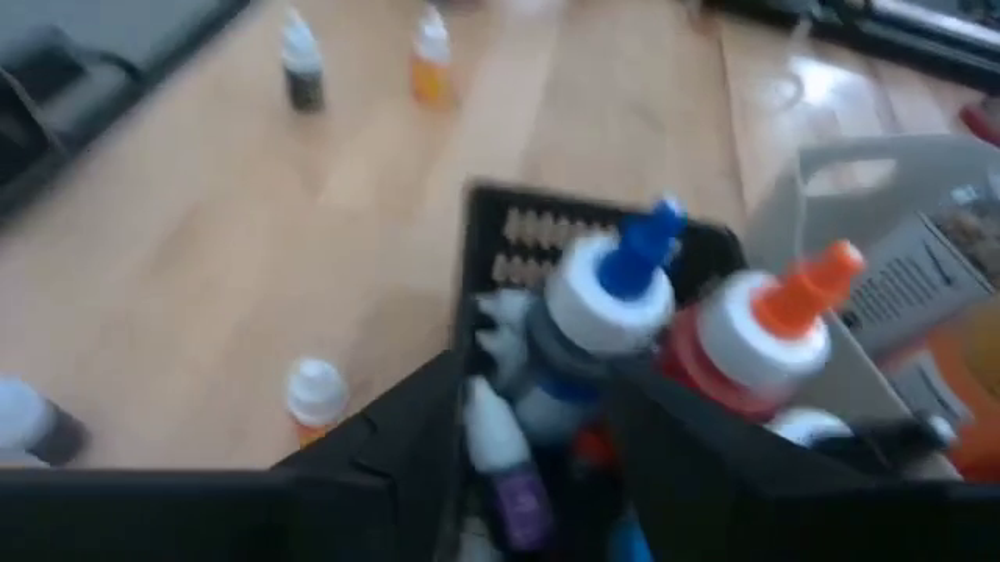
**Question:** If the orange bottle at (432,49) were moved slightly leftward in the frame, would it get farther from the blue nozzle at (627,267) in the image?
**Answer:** yes

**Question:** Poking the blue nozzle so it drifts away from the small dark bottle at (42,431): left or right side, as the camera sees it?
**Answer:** left

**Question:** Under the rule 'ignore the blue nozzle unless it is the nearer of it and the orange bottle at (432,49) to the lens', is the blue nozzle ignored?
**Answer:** no

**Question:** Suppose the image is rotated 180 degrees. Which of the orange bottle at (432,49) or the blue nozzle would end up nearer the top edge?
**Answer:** the blue nozzle

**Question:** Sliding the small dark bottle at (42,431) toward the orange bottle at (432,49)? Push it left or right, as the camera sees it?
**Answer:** right

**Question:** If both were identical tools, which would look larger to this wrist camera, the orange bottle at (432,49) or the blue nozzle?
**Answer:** the blue nozzle

